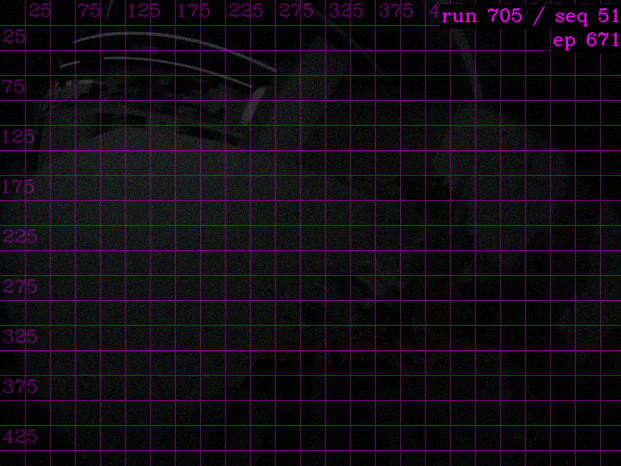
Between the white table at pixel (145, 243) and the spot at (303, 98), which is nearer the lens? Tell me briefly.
I'd say the white table at pixel (145, 243).

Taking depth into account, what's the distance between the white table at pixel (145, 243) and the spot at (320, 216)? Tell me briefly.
Best guess: 309 millimeters.

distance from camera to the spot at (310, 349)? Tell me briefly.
96 millimeters.

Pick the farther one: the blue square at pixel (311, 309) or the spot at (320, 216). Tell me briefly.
My answer is the spot at (320, 216).

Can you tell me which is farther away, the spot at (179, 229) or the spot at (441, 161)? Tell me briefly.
The spot at (441, 161), I'd say.

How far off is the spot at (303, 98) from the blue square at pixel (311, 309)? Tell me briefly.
roughly 2878 millimeters

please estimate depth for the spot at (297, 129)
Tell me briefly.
Maybe 2487 millimeters.

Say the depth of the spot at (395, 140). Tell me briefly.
2387 millimeters, roughly.

